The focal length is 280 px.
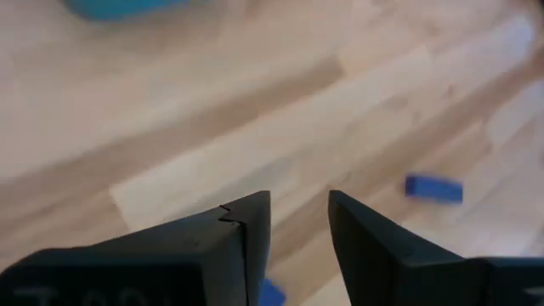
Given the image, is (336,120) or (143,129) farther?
(336,120)

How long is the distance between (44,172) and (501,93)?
0.57 meters

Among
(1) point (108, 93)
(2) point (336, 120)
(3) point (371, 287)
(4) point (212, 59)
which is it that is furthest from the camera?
(2) point (336, 120)

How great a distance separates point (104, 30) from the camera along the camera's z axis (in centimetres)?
24.3

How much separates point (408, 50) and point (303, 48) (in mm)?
158

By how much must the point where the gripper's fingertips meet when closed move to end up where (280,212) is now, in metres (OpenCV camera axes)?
(-0.005, 0.037, 0.161)

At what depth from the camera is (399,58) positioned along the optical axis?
357 mm

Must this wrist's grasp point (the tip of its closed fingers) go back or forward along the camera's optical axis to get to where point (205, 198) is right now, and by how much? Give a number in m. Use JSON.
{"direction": "forward", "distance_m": 0.139}

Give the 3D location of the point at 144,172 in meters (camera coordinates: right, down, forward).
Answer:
(-0.112, 0.014, 0.236)

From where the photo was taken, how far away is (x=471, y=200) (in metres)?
0.36

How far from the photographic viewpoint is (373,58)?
1.124 ft

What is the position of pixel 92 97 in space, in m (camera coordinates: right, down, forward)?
(-0.155, -0.050, 0.231)

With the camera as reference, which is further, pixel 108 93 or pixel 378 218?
pixel 108 93

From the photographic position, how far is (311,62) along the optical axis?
31.1cm

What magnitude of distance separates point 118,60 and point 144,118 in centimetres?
5.7

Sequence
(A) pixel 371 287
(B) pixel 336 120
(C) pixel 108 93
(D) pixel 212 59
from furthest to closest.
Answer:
(B) pixel 336 120
(D) pixel 212 59
(C) pixel 108 93
(A) pixel 371 287

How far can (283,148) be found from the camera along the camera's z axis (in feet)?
0.93

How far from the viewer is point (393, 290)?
5.9 centimetres

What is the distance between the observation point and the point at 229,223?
0.07 meters

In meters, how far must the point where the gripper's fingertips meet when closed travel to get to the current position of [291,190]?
0.17

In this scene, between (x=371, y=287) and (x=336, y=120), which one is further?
(x=336, y=120)

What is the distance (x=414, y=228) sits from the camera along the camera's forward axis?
0.32 m

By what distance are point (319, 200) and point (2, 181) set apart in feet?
0.86

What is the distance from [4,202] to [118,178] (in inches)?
2.99

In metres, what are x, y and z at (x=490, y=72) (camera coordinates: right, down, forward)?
(0.331, -0.127, 0.417)

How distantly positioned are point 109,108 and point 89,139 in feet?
0.10

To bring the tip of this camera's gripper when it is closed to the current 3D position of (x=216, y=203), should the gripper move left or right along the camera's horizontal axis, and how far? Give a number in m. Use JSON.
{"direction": "left", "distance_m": 0.063}
